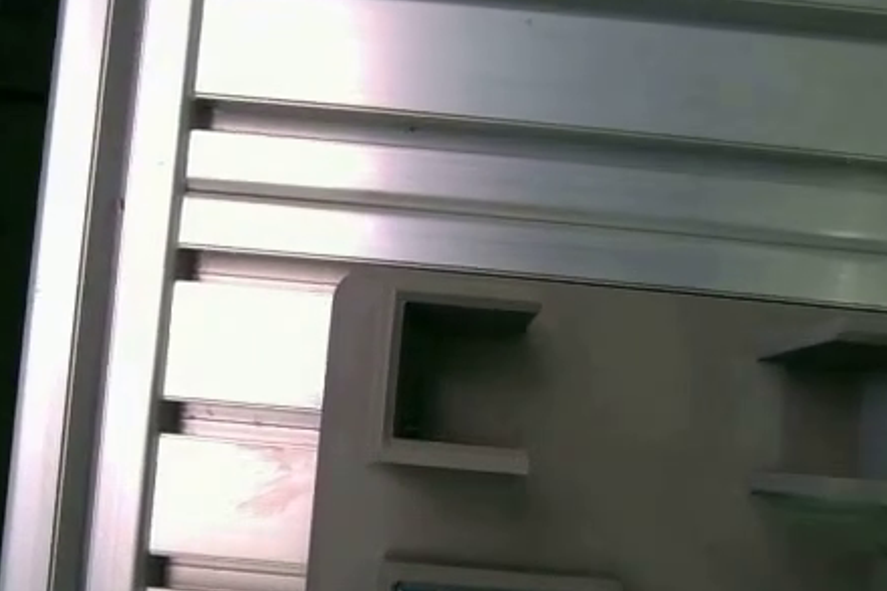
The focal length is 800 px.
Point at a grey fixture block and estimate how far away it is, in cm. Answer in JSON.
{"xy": [883, 412], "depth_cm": 18.9}
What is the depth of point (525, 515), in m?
0.200
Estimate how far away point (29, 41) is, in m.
1.039
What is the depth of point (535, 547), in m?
0.199
